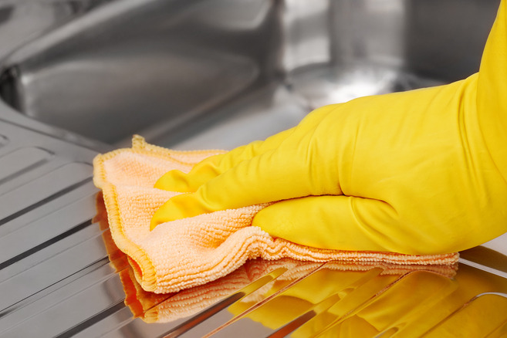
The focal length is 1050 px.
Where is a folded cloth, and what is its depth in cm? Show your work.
Position in the image: (195, 234)
Opposite edges: (96, 185), (454, 262)
Size in the image = sqrt((454 - 96)**2 + (262 - 185)**2) = 366 px
Real size ~ 17.0 cm
Distance from the camera = focal length * real size / size in the image = 1050 * 17.0 / 366 = 48.8 cm
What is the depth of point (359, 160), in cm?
45.9
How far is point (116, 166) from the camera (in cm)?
55.2
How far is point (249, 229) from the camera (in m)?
0.481
